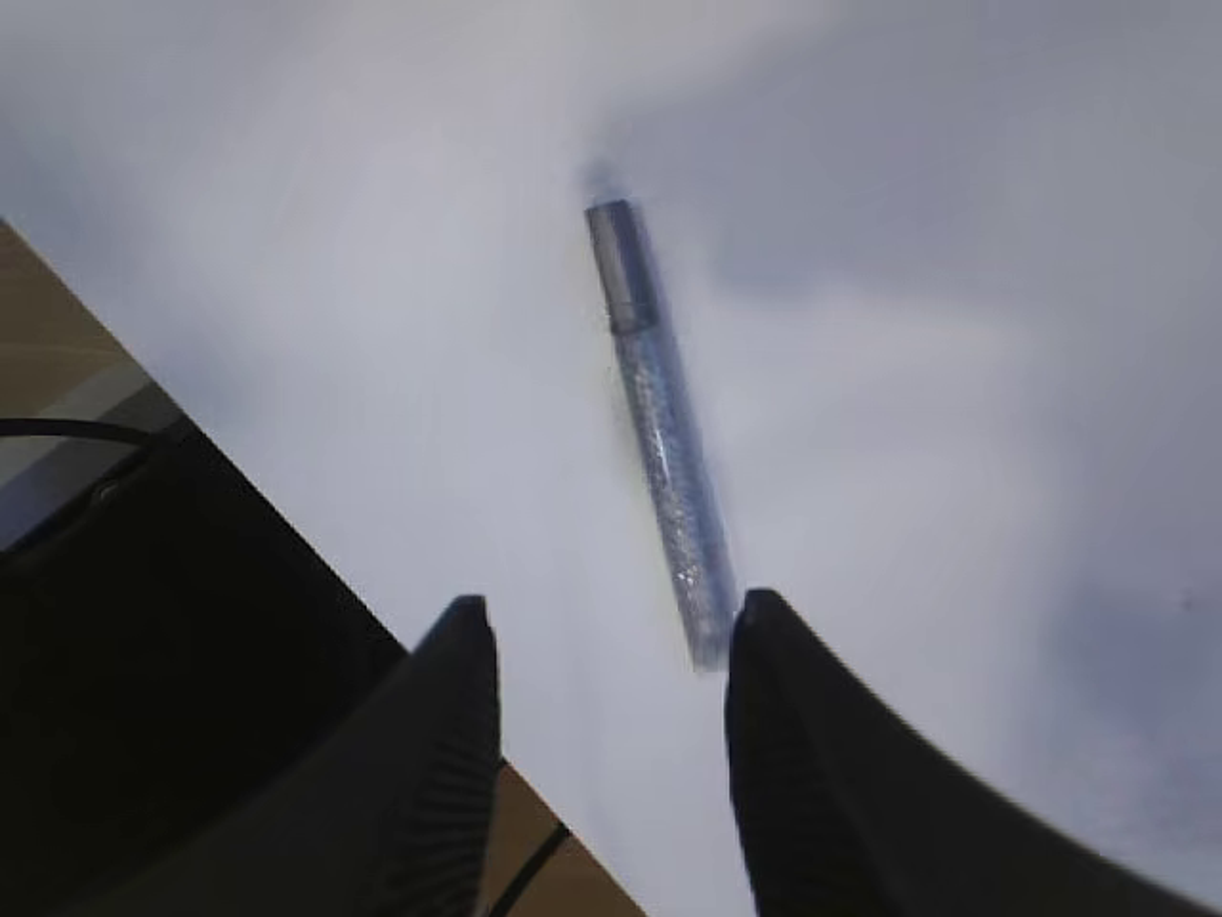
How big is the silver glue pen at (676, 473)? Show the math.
True size ≈ 13.0 cm
Edge pixels: (610, 203), (724, 665)
Size in the image = √((724 − 610)² + (665 − 203)²) = 476 px
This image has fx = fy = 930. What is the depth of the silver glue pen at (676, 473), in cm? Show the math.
Depth = focal length × true size / size in the image = 930 × 13.0 / 476 = 25.4 cm
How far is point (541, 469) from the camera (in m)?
0.267
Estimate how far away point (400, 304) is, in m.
0.263
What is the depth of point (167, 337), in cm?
27.6
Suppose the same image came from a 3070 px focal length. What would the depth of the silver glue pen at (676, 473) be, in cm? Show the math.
Depth = focal length × true size / size in the image = 3070 × 13.0 / 476 = 83.8 cm
